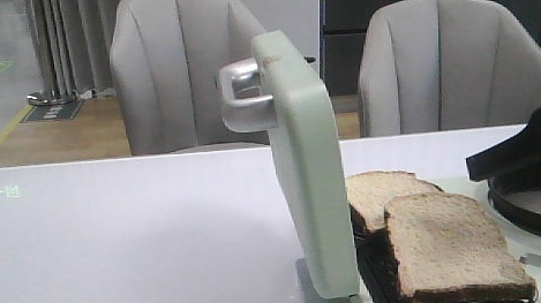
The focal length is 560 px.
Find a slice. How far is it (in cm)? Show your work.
Location: (453, 258)
Edge pixels: (392, 251), (507, 244)
Span in pixels = sqrt((507 - 392)**2 + (251 - 244)**2) = 115 px
Real span ~ 10.0 cm
Distance = focal length * real span / span in pixels = 560 * 10.0 / 115 = 48.7 cm
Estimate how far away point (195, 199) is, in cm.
76.8
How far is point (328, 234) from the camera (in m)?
0.380
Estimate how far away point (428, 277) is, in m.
0.457
